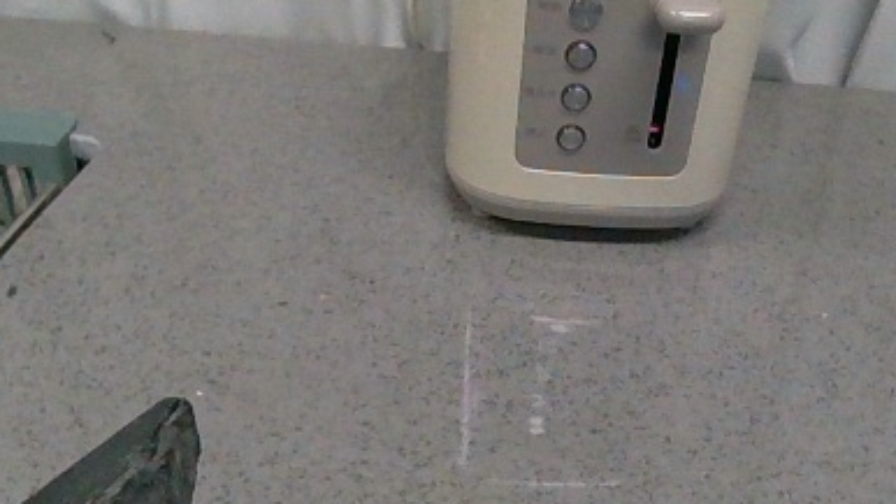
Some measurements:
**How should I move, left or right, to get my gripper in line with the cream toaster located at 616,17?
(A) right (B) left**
A

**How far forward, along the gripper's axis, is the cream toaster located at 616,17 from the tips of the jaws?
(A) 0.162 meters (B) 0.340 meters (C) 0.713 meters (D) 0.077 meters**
B

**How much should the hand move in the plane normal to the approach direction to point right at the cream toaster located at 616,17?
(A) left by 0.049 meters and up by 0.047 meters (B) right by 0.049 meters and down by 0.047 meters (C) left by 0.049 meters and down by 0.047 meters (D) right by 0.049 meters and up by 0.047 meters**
B

